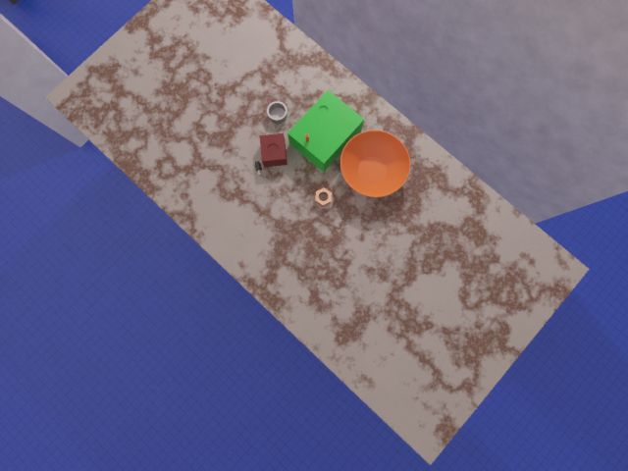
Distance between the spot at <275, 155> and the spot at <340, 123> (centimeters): 17.6 cm
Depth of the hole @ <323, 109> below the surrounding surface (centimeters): 0.4 cm
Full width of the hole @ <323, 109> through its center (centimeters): 2.3 cm
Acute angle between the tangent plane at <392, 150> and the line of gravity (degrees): 43°
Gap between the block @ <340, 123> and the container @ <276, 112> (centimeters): 4.9 cm
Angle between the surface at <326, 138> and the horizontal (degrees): 0°
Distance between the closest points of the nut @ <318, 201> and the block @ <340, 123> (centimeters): 4.6 cm
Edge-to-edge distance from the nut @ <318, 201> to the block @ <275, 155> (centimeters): 10.6 cm
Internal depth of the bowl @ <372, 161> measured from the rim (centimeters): 5.5 cm
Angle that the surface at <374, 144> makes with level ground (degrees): 45°
